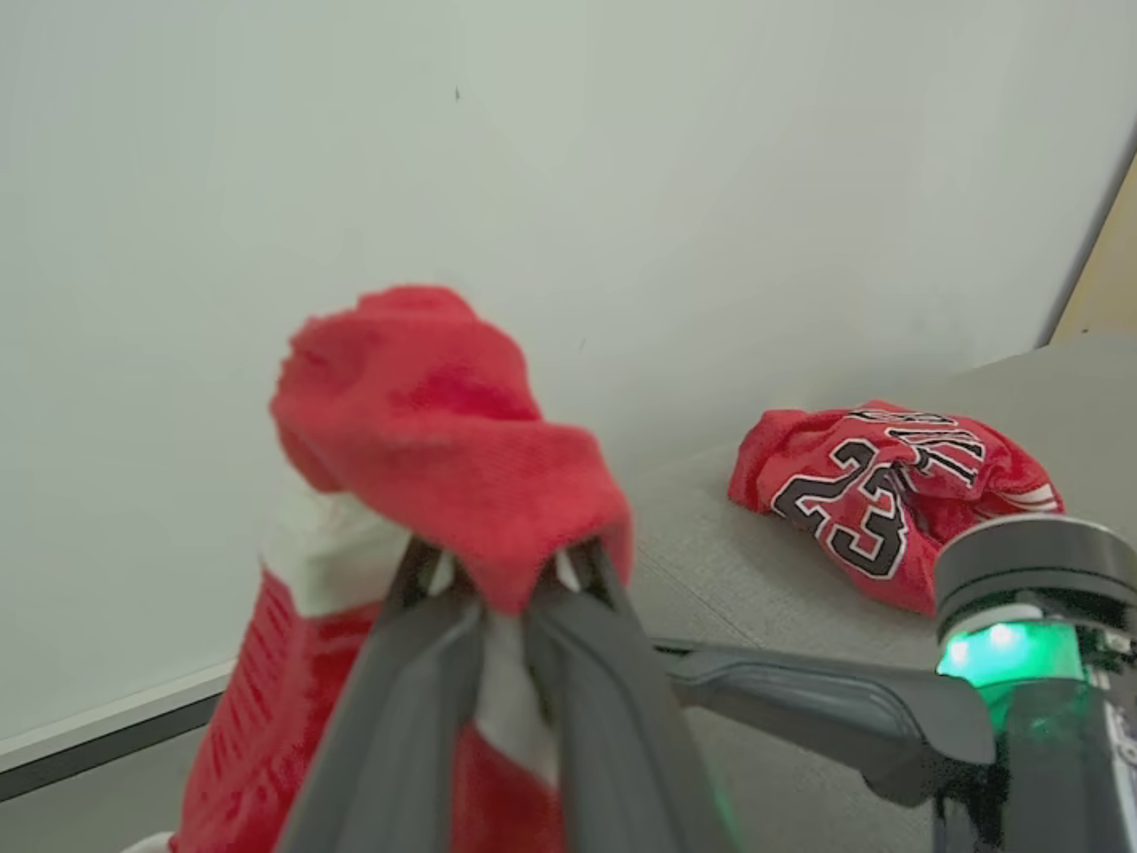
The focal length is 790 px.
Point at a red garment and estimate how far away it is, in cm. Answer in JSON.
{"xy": [887, 476], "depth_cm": 48.4}
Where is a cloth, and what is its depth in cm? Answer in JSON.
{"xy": [423, 447], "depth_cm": 8.8}
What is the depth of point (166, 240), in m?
0.566
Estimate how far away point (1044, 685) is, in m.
0.157
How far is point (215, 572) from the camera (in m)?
0.723
